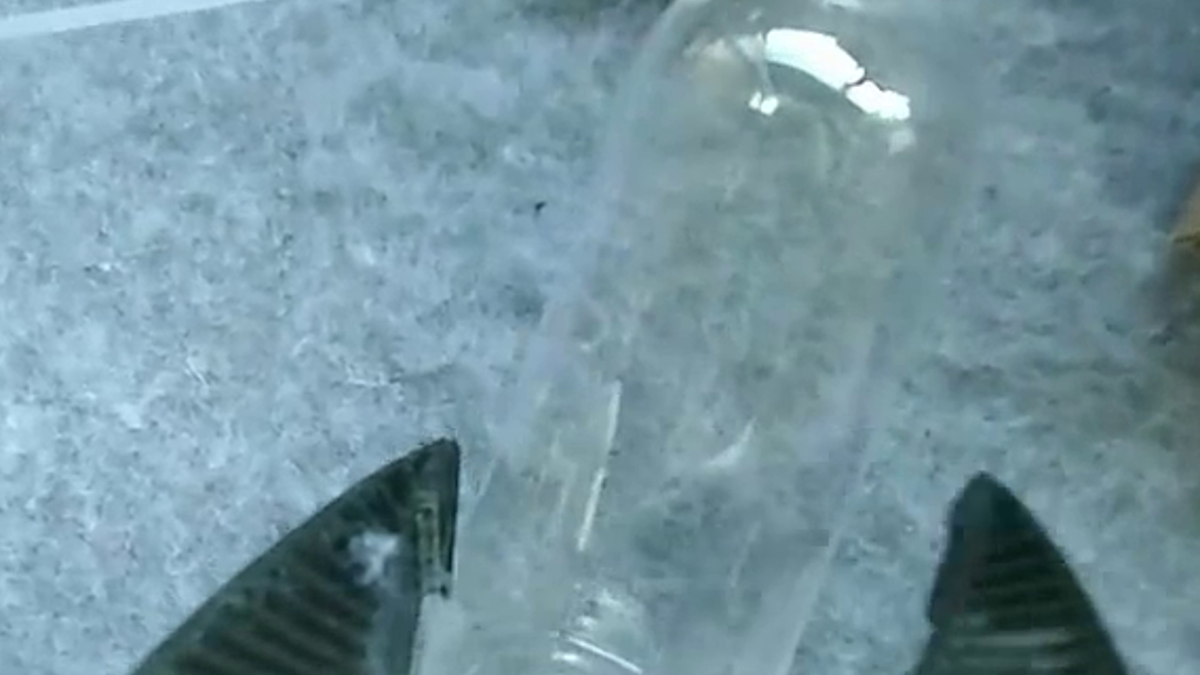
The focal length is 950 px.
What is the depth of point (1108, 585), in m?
0.12
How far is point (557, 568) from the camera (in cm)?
13.7
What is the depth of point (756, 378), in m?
0.13
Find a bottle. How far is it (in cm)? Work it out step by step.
Location: (648, 534)
Edges: (582, 259), (894, 376)
Size in the image = sqrt((894 - 582)^2 + (376 - 259)^2) = 333 px
True size ≈ 4.5 cm
Depth = focal length * true size / size in the image = 950 * 4.5 / 333 = 12.8 cm
